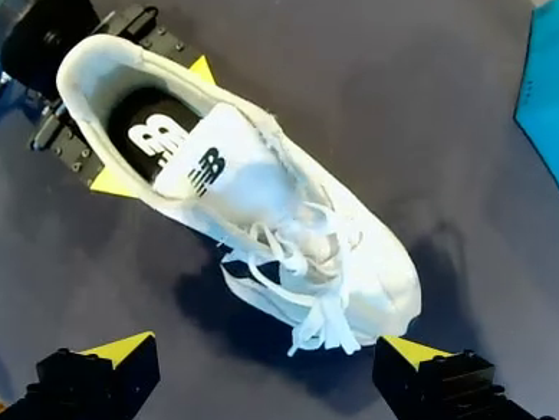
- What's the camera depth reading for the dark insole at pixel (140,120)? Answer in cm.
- about 18.9 centimetres
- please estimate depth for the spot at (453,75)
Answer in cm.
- about 26.9 centimetres
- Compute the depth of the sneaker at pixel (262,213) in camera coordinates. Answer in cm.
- about 15.4 centimetres
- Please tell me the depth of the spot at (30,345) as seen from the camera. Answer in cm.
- about 20.8 centimetres
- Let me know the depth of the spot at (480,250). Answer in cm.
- about 27.3 centimetres
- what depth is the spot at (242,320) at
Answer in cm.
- about 23.9 centimetres
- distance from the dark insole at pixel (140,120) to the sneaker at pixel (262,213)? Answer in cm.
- about 11.5 centimetres
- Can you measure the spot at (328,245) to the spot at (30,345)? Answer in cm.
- about 30.8 centimetres
